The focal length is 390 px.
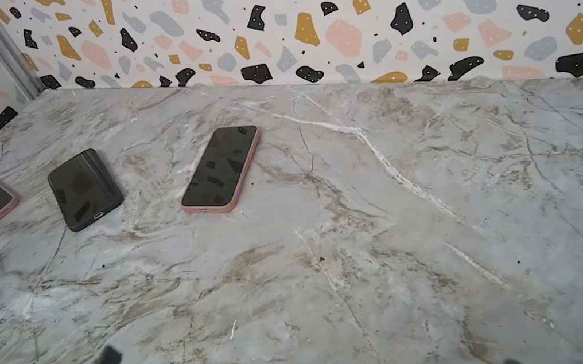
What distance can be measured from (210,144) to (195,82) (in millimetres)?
235

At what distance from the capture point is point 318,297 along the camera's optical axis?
378mm

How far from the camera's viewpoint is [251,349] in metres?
0.36

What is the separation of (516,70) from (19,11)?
889 mm

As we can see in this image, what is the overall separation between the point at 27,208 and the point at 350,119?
478 mm

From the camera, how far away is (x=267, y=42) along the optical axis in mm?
646

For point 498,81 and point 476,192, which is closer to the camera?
point 476,192

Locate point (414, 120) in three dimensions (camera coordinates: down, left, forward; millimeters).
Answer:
(-80, -169, 520)

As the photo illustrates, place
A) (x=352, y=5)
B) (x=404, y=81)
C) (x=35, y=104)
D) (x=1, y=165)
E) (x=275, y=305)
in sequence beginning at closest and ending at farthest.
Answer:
(x=275, y=305), (x=352, y=5), (x=404, y=81), (x=1, y=165), (x=35, y=104)

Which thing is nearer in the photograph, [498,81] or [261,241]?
[261,241]

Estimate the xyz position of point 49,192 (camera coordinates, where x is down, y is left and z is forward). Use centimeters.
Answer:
(1.3, 35.8, 59.1)

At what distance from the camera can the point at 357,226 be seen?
422mm

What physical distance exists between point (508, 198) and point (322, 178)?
8.26 inches

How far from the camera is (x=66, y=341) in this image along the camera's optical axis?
0.41 metres

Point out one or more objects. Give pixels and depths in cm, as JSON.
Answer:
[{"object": "grey-cased phone", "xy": [85, 189], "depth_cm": 55.7}]

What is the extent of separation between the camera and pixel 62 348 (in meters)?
0.41

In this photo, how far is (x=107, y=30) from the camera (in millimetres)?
722

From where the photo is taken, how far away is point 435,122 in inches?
19.99
